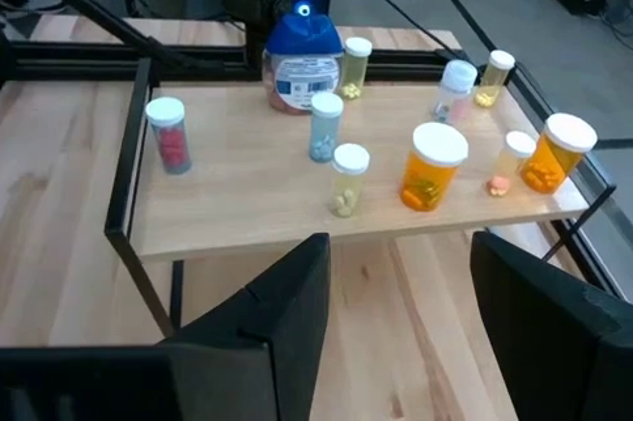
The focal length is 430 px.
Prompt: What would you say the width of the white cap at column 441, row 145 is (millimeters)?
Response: Approximately 44 mm.

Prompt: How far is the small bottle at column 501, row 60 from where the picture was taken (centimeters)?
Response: Roughly 44.7 cm.

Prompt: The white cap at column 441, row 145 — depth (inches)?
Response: About 12.9 in.

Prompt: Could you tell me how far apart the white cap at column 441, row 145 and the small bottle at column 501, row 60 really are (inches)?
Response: ~6.9 in

